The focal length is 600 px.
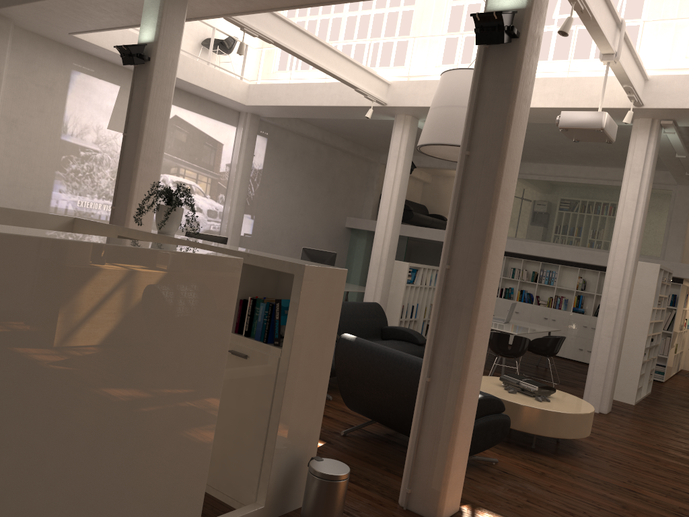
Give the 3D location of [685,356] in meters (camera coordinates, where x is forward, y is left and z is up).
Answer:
(18.35, -10.48, -3.01)

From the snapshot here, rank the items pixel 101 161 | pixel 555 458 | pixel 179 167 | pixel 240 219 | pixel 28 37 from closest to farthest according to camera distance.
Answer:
pixel 555 458 → pixel 28 37 → pixel 101 161 → pixel 179 167 → pixel 240 219

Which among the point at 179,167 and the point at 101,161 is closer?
the point at 101,161

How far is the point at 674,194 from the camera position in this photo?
15.4 meters

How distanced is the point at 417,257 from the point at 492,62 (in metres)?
19.2

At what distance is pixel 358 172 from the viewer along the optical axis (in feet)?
66.6

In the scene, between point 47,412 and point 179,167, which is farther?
point 179,167

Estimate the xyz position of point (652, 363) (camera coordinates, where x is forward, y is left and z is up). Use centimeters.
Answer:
(1292, -667, -227)

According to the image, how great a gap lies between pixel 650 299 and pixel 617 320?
5.66ft

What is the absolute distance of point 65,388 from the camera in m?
2.93

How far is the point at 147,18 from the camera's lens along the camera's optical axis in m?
7.59

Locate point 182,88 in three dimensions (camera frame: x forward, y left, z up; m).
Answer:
(13.82, 3.76, 3.94)

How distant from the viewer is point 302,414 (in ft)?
14.9

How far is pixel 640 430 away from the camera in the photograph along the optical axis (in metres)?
9.31

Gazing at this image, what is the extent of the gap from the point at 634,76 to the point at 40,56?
10.4m

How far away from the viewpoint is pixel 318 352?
4.59m

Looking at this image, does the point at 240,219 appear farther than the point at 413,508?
Yes

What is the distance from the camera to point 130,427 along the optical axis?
328 centimetres

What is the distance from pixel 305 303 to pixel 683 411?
33.5ft

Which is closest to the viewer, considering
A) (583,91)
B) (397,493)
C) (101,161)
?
(397,493)

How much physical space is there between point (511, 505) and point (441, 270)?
7.62 ft

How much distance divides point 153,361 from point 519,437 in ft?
19.0

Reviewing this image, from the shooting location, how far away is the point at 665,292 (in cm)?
1239
